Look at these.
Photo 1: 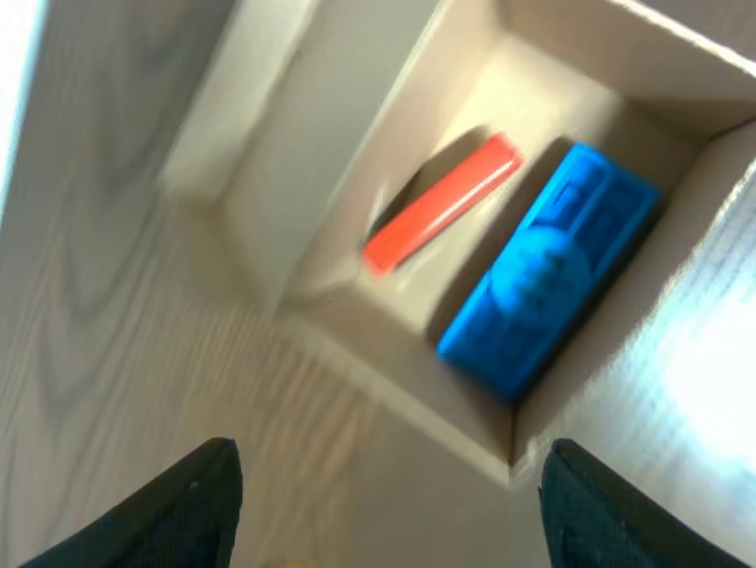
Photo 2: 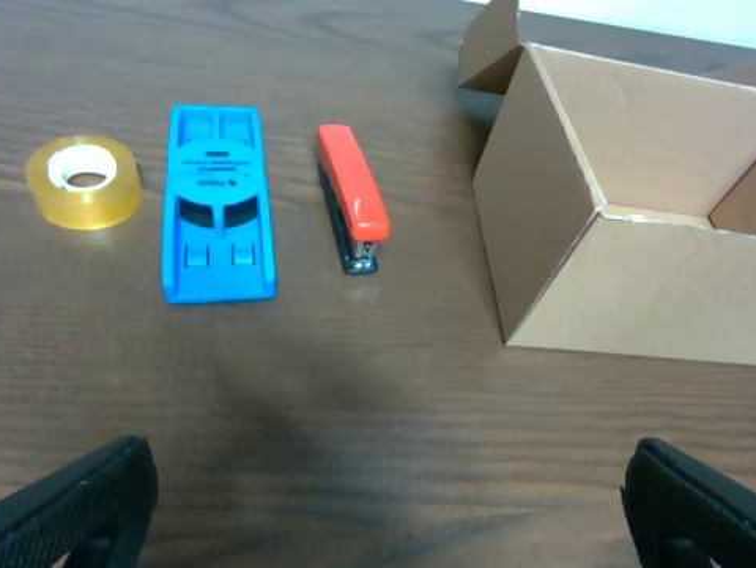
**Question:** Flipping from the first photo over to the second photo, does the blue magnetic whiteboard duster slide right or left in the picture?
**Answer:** left

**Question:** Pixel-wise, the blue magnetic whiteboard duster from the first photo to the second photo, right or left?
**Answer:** left

